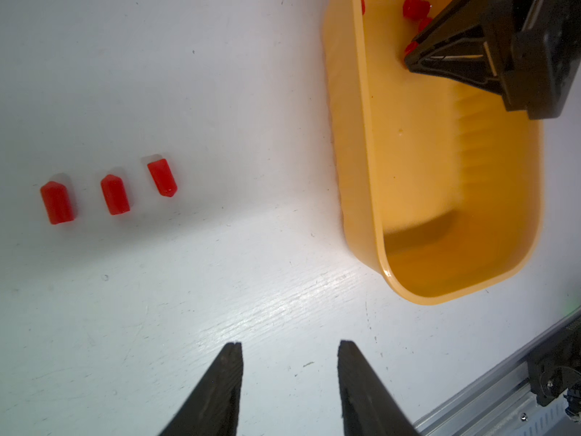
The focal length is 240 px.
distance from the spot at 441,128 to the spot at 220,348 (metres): 0.27
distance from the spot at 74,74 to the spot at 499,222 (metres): 0.34
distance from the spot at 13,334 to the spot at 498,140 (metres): 0.38
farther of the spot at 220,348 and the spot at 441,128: spot at 441,128
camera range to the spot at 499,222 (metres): 0.22
